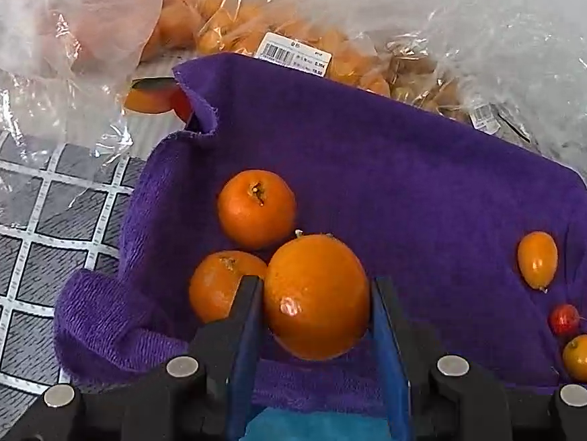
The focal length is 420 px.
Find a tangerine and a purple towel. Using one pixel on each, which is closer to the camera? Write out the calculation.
Tangerine: pixel (316, 297), depth ~ 10.4 cm
Purple towel: pixel (436, 202), depth ~ 29.0 cm
Depths: 10.4 < 29.0
Closer: tangerine
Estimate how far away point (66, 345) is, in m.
0.144
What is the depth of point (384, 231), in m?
0.258
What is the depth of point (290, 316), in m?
0.104
